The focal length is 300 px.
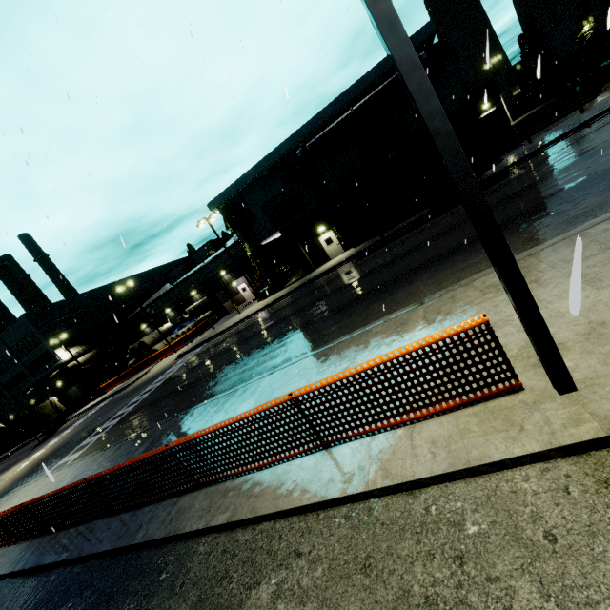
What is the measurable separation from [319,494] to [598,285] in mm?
5237

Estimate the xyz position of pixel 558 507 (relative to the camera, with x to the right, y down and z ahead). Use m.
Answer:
(2.24, 1.79, 2.70)

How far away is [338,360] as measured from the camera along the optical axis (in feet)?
25.4

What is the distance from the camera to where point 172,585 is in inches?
175

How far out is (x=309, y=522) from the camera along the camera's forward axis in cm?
406

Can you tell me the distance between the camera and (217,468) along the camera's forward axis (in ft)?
19.1

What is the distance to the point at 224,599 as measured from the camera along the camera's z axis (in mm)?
3777

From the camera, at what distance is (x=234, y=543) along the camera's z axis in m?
4.48

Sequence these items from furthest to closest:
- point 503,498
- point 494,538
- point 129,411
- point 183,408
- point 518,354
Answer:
point 129,411 > point 183,408 > point 518,354 > point 503,498 > point 494,538

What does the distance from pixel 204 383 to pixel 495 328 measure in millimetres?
13337

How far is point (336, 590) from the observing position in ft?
10.3

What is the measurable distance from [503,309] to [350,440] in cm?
367

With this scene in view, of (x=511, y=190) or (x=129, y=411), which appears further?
(x=129, y=411)

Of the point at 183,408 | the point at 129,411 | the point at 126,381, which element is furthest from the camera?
the point at 126,381

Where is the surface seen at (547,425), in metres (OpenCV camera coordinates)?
(2.58, 1.28, 3.24)

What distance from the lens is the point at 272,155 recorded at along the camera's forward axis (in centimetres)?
2588

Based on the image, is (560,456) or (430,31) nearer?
(560,456)

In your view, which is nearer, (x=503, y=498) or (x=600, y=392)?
(x=503, y=498)

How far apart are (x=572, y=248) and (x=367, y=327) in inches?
185

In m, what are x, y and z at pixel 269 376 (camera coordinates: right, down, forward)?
(-1.13, 2.28, 9.65)

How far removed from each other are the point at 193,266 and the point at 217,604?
4695 centimetres

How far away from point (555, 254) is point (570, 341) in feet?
10.4

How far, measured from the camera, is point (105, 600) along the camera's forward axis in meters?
4.99
